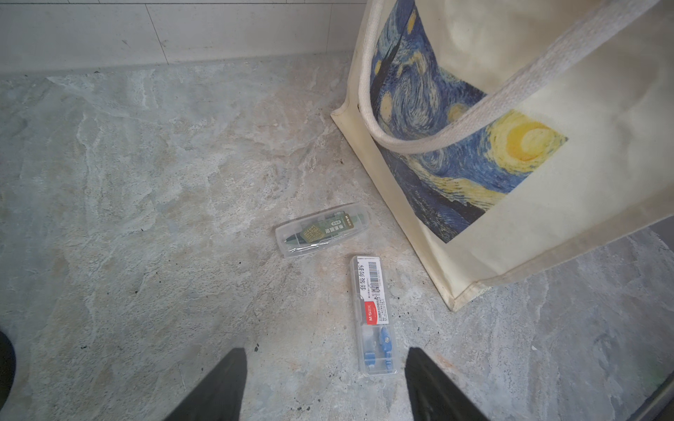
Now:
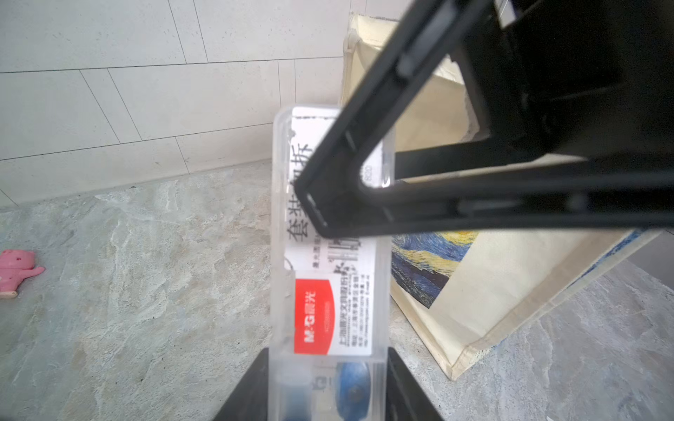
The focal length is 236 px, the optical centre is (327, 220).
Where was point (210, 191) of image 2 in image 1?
[197, 89]
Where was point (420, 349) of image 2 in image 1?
[424, 281]
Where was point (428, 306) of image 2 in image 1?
[446, 241]
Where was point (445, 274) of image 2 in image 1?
[481, 207]
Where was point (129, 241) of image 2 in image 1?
[101, 141]
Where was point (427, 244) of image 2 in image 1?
[471, 170]
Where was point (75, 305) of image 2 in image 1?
[45, 209]
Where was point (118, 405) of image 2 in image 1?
[112, 314]
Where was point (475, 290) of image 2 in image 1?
[513, 228]
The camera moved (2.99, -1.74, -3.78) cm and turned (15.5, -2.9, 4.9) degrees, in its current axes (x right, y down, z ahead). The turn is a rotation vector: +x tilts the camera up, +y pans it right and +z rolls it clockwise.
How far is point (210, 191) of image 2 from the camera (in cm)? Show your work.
Same point in image 1: (197, 89)
Lens distortion: small, but non-square pixels can throw off triangulation
Depth by eye ≈ 48.4 cm
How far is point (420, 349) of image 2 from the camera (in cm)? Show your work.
Same point in image 1: (424, 281)
Lens distortion: small, but non-square pixels can throw off triangulation
Depth by eye ≈ 30.9 cm
